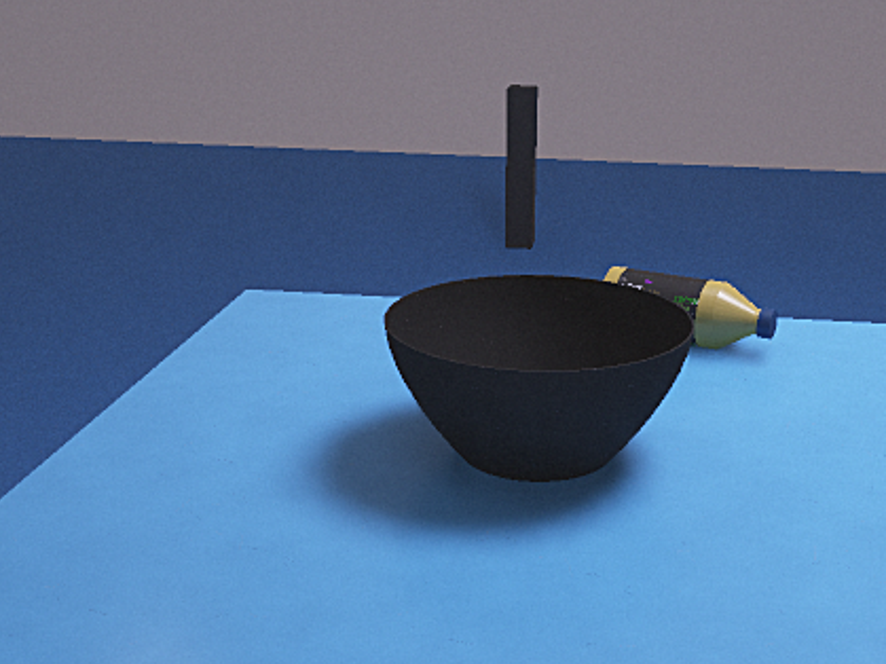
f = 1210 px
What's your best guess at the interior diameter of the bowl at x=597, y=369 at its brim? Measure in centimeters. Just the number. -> 24.0
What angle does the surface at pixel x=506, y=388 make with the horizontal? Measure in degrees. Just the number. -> 77
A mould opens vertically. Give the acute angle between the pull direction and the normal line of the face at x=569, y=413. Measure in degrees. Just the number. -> 68
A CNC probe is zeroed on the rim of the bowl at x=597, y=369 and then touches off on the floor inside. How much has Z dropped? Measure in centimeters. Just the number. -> 11.1
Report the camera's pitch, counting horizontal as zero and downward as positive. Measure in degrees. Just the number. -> 19
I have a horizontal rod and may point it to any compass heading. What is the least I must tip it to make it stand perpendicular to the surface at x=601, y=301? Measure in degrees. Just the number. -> 14
